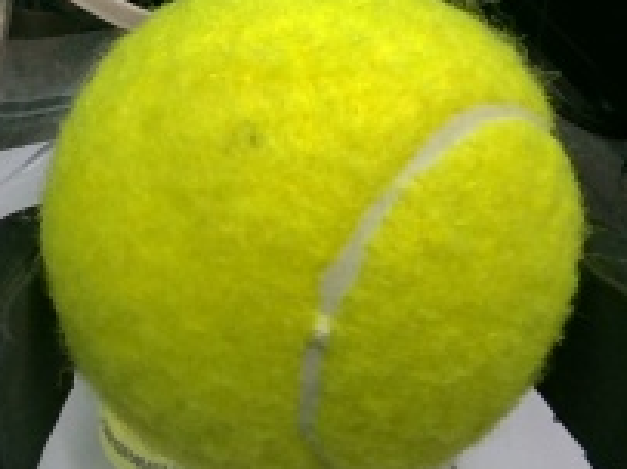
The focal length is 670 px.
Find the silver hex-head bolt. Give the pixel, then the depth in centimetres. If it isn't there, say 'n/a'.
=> n/a
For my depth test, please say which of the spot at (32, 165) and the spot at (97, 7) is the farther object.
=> the spot at (32, 165)
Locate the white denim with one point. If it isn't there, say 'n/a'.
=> n/a
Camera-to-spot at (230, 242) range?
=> 5.0 centimetres
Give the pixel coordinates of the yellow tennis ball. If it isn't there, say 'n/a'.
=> (310, 220)
